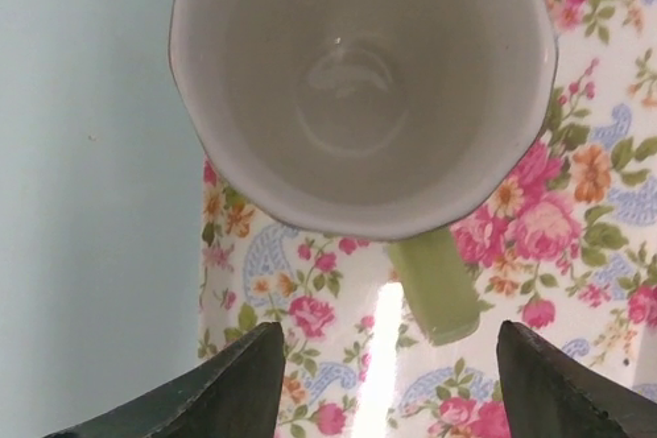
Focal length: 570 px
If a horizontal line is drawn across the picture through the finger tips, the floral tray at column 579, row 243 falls above it.
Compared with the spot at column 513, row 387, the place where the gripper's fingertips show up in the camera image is higher.
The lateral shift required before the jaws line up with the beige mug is 2.4 cm left.
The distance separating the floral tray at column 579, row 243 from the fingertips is 13.9 cm.
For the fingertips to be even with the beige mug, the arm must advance 9.0 cm.
